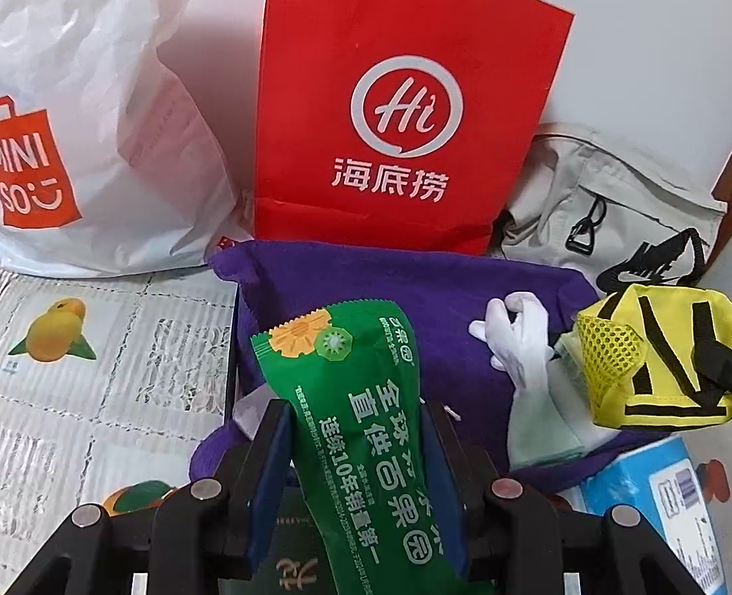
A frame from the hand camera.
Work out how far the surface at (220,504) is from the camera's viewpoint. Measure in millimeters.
Its depth is about 70 millimeters.
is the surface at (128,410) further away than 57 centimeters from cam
No
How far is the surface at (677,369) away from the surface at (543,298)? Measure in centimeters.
My estimate is 22.9 centimeters.
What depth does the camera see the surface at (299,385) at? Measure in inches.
Around 4.7 inches.
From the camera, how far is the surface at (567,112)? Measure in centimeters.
Around 41.6 centimeters.
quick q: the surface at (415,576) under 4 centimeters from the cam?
No
